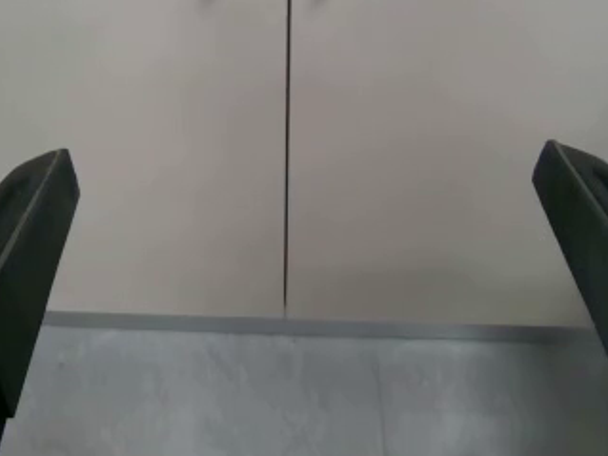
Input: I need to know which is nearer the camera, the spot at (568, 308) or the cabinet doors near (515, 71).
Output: The cabinet doors near (515, 71).
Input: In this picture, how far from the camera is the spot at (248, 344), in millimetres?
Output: 770 millimetres.
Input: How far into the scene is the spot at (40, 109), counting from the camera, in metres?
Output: 0.471 metres.
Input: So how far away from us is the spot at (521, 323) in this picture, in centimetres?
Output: 69.2 centimetres.
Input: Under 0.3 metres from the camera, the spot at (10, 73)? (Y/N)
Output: N.
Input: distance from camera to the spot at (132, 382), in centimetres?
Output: 73.5 centimetres.
